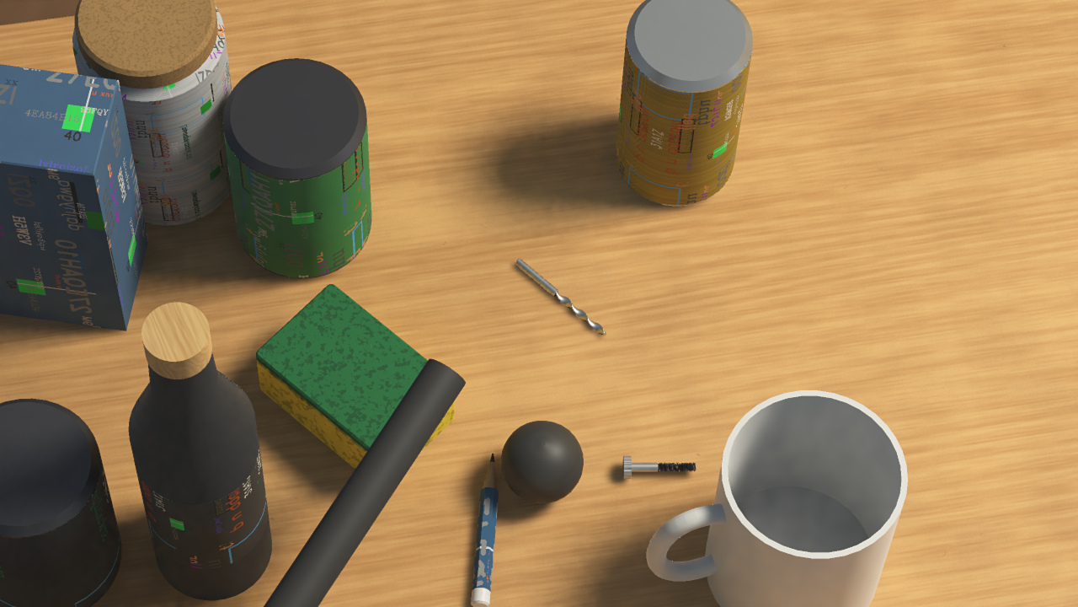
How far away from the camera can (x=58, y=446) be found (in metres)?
1.381

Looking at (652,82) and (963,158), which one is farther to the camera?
(963,158)

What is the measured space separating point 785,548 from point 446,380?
0.595 ft

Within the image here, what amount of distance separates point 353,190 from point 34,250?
0.167 metres

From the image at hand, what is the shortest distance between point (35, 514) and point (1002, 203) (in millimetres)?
566

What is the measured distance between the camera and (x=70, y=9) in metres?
2.638

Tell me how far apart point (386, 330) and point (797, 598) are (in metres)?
0.258

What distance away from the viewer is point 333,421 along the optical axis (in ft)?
4.827

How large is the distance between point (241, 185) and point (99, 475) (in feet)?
0.624

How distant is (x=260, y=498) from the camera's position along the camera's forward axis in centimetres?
140.8

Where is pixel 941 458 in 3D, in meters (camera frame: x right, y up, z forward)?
(0.212, -0.081, 1.513)

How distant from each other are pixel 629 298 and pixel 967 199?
0.199 metres

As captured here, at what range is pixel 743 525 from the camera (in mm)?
1375

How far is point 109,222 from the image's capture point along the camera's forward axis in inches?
57.19

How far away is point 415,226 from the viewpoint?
1574mm

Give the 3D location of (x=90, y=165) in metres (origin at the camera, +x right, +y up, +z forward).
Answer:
(-0.218, 0.067, 1.401)

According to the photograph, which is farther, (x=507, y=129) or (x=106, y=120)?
(x=507, y=129)

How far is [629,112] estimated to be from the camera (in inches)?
60.19

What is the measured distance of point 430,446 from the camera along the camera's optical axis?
1509 millimetres

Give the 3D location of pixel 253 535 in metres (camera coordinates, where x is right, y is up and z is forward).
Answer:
(-0.141, -0.115, 1.425)
